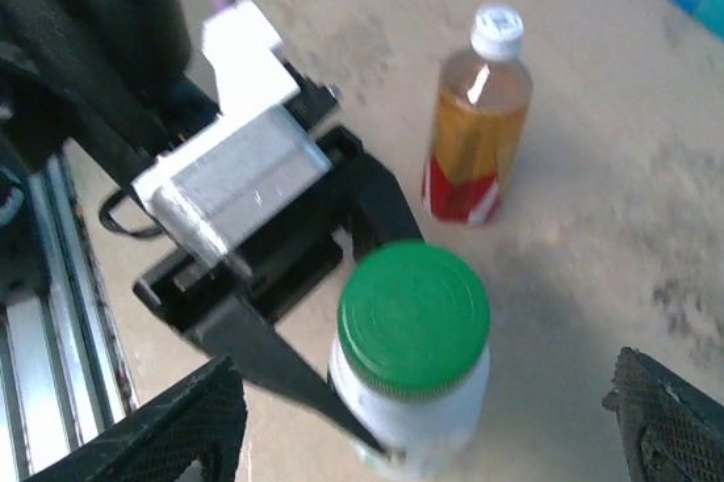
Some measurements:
(1) To set a sponge in the opposite half of the image from the amber bottle located at (476, 145), should the robot put it in the right or left half?
Solution: left
(2) To drag the amber bottle located at (476, 145) toward the centre of the photo, which way should it be pulled, right or left?
Solution: left
(3) If the white cap located at (498, 25) and the white bottle located at (405, 426) were slid sideways until both sat on one line of sight from the camera, which would block the view of the other, the white bottle located at (405, 426) or the white cap located at (498, 25)?
Solution: the white bottle
